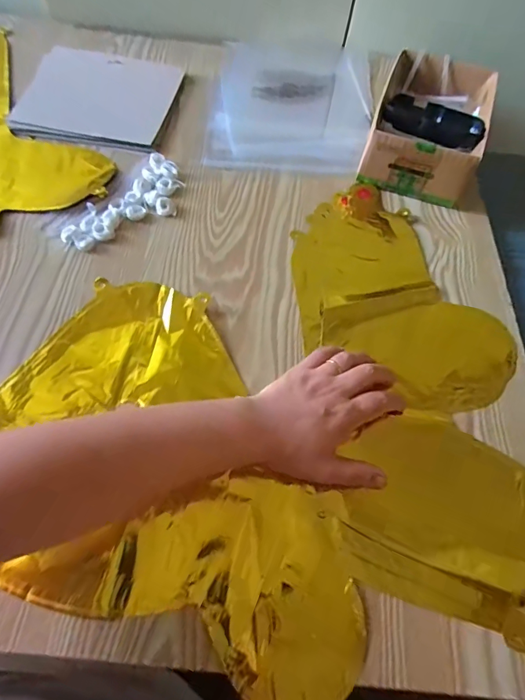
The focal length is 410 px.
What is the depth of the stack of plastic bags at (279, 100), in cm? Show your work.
Opposite edges: (211, 108), (373, 108)
Real size ≈ 23.9 cm
Size in pixels = 373 − 211 = 162 px
Depth = focal length × real size / size in pixels = 410 × 23.9 / 162 = 60.5 cm
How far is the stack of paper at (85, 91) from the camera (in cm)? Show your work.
Opposite edges: (26, 88), (170, 108)
Real size ≈ 20.2 cm
Size in pixels = √((170 − 26)² + (108 − 88)²) = 145 px
Depth = focal length × real size / size in pixels = 410 × 20.2 / 145 = 57.1 cm
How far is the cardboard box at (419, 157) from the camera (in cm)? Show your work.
Opposite edges: (448, 56), (407, 196)
Real size ≈ 18.5 cm
Size in pixels = √((448 − 407)² + (196 − 56)²) = 146 px
Depth = focal length × real size / size in pixels = 410 × 18.5 / 146 = 52.0 cm
